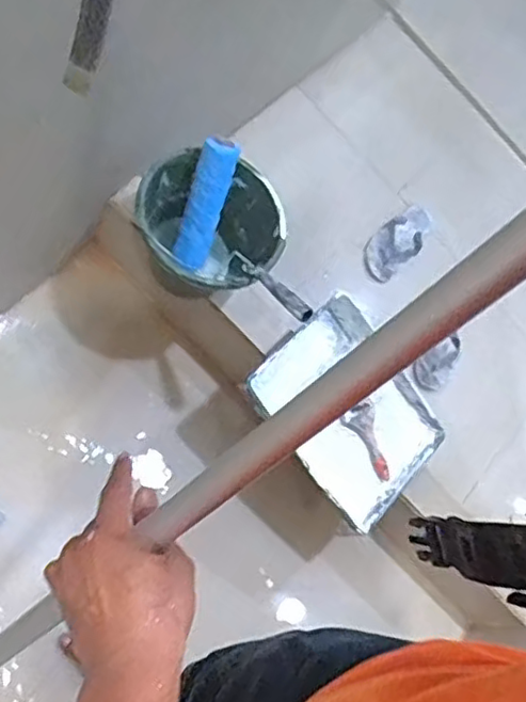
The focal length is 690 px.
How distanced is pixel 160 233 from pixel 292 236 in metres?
0.473

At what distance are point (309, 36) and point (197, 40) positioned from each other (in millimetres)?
251

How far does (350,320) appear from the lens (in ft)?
4.335

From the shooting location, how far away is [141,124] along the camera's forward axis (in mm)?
1615

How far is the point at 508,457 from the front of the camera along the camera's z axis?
1702 millimetres

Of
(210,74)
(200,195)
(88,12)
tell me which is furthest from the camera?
(210,74)

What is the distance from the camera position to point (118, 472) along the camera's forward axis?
0.482m

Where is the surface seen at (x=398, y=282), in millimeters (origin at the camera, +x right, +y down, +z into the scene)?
(312, -158, 1613)

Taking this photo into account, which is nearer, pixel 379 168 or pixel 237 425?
pixel 237 425

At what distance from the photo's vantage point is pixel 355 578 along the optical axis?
1412 millimetres

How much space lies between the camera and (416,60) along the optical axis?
172.5 cm

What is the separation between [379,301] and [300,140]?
1.453 feet

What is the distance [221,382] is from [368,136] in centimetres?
72.3

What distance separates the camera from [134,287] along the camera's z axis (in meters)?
1.376

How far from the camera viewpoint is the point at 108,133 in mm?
1595

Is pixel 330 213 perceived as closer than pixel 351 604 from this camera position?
No

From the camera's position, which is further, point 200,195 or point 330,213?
point 330,213

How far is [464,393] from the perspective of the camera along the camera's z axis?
174.3 cm

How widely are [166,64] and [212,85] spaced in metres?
0.113

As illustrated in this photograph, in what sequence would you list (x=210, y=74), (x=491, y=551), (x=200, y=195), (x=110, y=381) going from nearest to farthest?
(x=491, y=551) → (x=200, y=195) → (x=110, y=381) → (x=210, y=74)

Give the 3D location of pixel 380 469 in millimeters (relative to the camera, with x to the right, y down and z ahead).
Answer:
(217, 220, 1276)

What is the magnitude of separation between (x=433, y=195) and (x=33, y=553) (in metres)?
1.224

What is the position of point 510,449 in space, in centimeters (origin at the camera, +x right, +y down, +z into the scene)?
(61.3, 24.5, 172.3)
